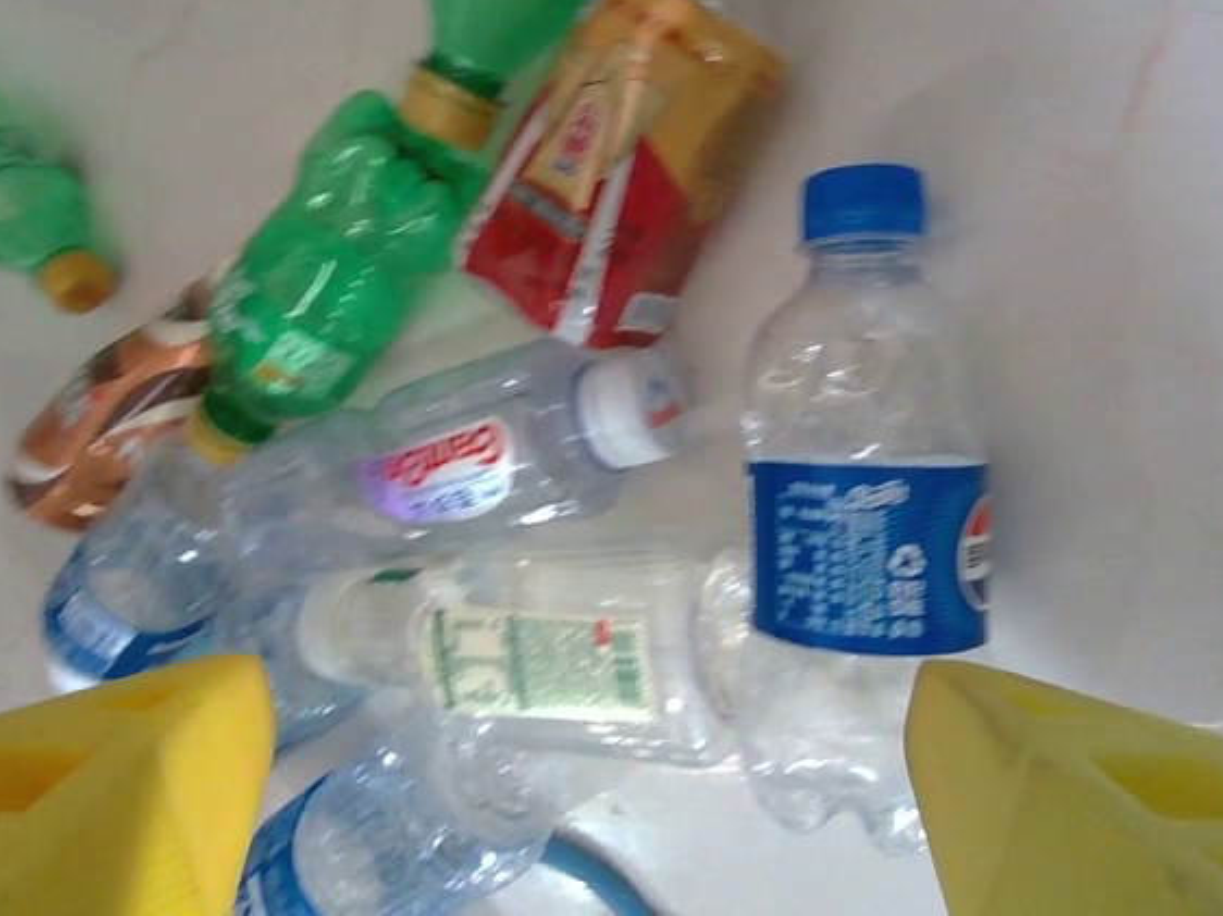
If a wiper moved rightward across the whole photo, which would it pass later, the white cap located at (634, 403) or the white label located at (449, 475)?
The white cap
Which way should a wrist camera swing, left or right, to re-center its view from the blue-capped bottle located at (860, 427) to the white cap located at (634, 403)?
Left
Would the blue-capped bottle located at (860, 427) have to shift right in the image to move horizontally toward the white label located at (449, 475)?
No
